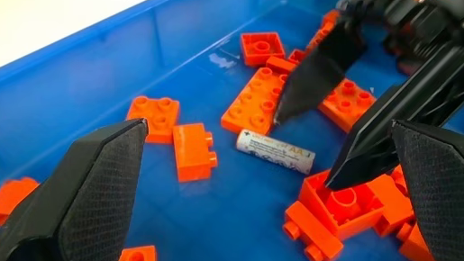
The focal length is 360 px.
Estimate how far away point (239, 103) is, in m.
0.23
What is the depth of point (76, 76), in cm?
20.1
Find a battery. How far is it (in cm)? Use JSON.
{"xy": [275, 150], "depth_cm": 20.1}
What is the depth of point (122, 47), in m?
0.22
